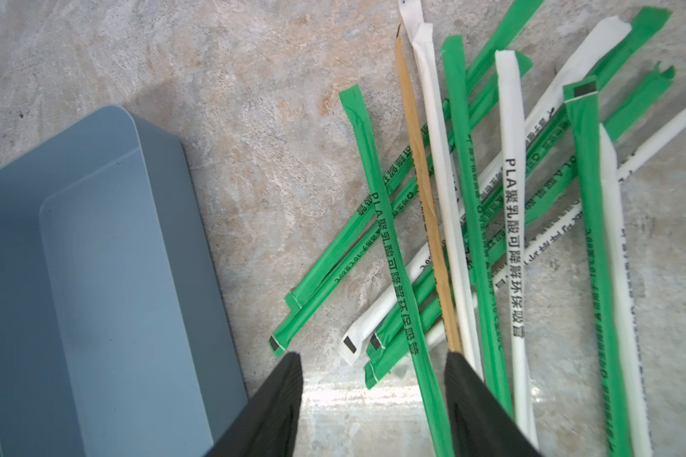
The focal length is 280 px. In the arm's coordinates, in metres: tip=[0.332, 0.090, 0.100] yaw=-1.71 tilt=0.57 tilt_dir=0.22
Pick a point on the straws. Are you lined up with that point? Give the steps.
Straws: at (510, 220)
Spot straight below the gripper: (407, 311)
Gap right in the image ≈ 0.057 m
Gap up in the image ≈ 0.050 m
Image right, in the arm's axes = (cos(yaw), sin(yaw)) = (cos(-1.71), sin(-1.71)) = (-0.139, -0.990)
Image up, in the arm's axes = (-sin(yaw), cos(yaw)) = (0.990, -0.139)
Move = gap right × image right + gap up × image up = 0.057 × (-0.139, -0.990) + 0.050 × (0.990, -0.139) = (0.042, -0.063) m
New position = tip + move = (0.332, 0.090) + (0.042, -0.063) = (0.374, 0.027) m
Length of the move = √(0.042² + (-0.063)²) = 0.076 m
Lined up (within 0.02 m)? 0.076 ≥ 0.02, so no
